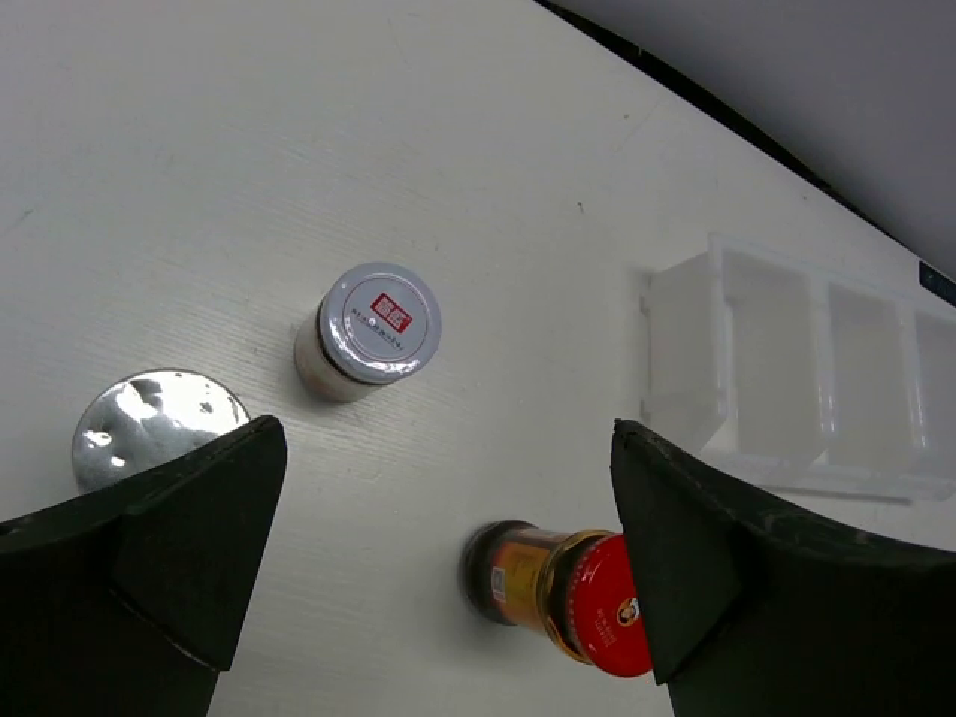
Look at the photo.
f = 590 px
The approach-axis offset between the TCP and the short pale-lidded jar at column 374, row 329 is 114 millimetres.
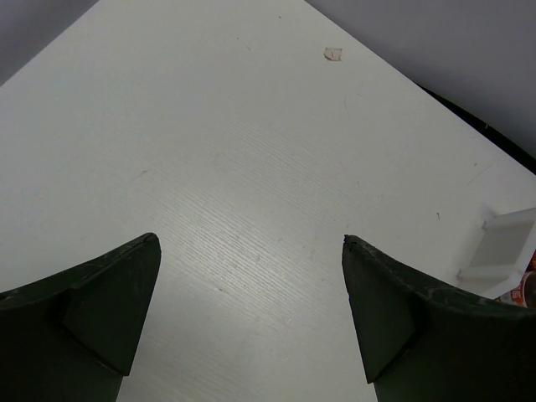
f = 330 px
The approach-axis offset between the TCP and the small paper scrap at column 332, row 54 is 373 millimetres.
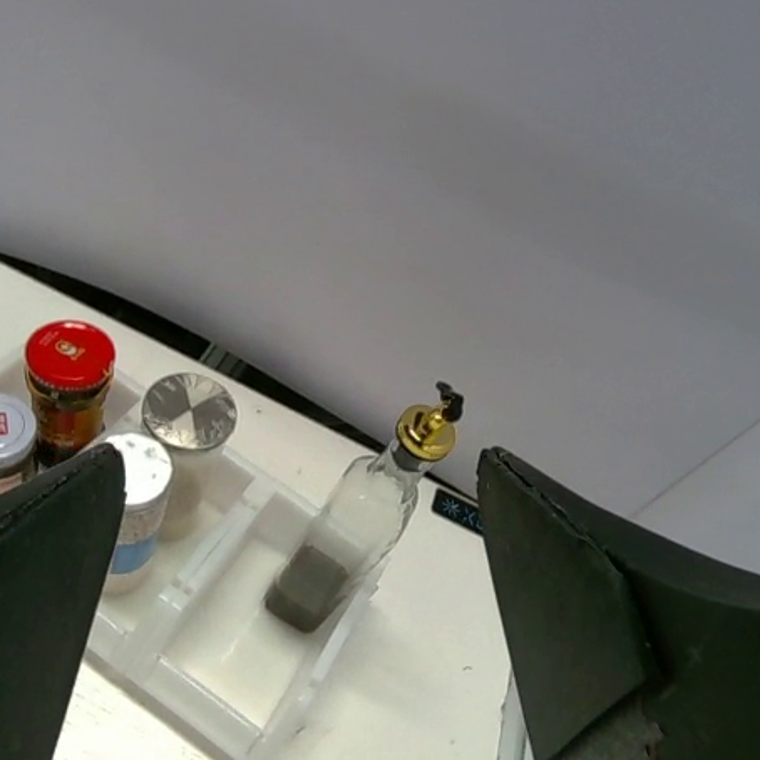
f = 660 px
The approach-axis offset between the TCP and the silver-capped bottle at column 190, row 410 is 206 millimetres.
